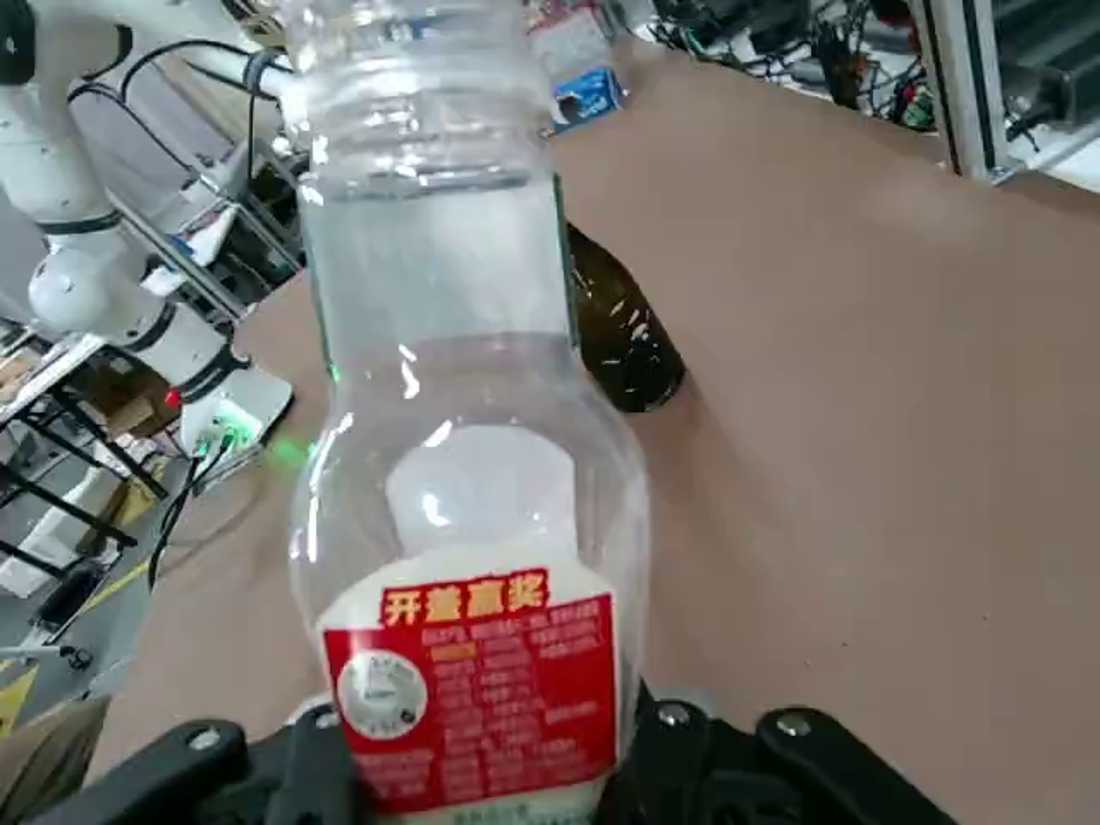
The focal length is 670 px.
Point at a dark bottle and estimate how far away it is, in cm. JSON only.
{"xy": [631, 360], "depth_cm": 63.0}
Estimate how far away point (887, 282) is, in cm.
61.3
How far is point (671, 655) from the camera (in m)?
0.490
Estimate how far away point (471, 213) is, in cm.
9.5
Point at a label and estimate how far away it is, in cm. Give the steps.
Pixel: (475, 696)
Endpoints: (342, 719), (615, 684)
Size in pixels = √((615 - 342)² + (719 - 684)²) = 275 px
Actual size ≈ 3.7 cm
Distance from the camera = focal length × actual size / size in pixels = 670 × 3.7 / 275 = 9.0 cm
